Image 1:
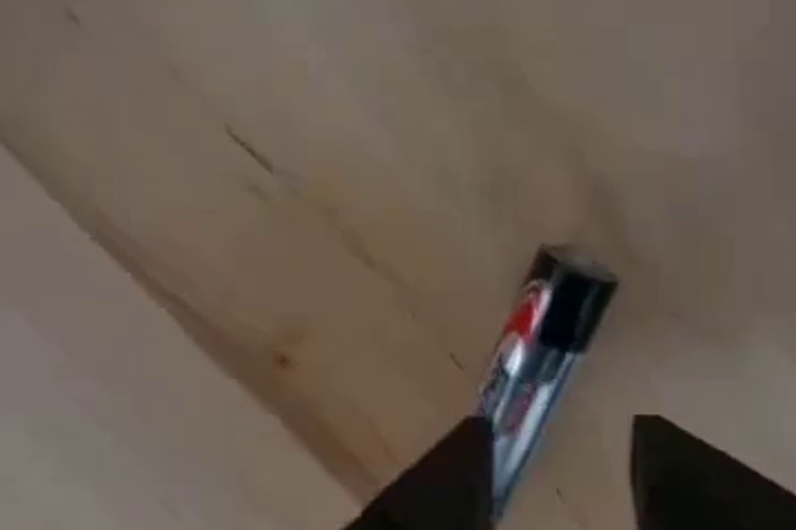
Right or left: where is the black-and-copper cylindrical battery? Right
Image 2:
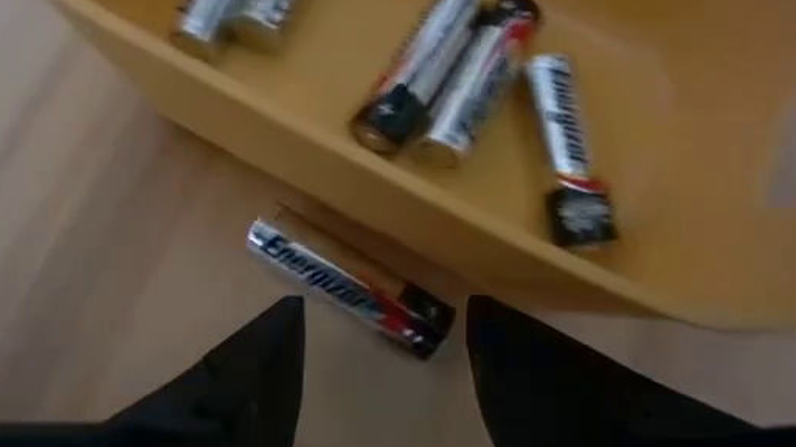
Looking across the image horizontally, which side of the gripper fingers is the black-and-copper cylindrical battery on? Right
